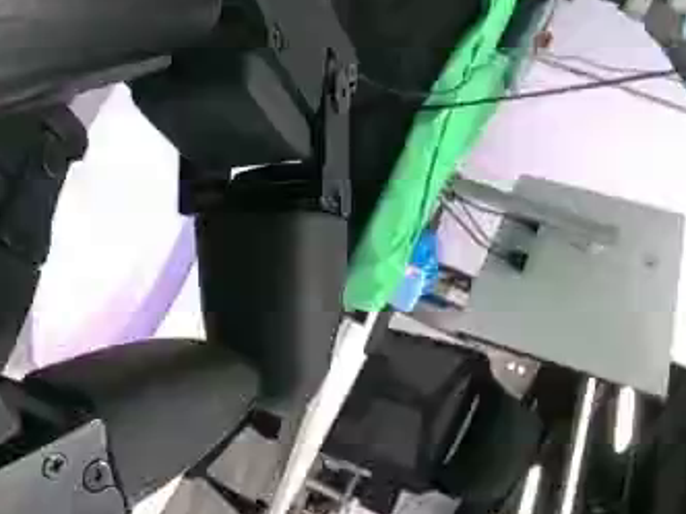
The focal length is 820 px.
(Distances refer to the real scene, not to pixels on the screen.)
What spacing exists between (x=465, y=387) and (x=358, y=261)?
1.23m

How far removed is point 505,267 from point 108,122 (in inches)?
52.22

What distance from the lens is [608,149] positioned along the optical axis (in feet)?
7.62

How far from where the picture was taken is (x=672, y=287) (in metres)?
1.59

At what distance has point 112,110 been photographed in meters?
0.36

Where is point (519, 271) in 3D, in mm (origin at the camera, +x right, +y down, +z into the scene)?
(329, 27, 1608)

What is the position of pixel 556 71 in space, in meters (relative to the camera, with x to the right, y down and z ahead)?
(0.564, -0.501, 2.266)

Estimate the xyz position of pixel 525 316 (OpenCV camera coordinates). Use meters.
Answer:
(0.321, 0.107, 1.517)

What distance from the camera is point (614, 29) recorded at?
2.15 m

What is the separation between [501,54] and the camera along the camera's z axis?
1.25 meters

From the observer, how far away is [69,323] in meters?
0.40

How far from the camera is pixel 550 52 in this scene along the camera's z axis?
7.354 feet

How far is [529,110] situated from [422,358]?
0.75 metres

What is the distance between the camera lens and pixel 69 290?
39.0cm

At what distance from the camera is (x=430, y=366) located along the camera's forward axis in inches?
89.14
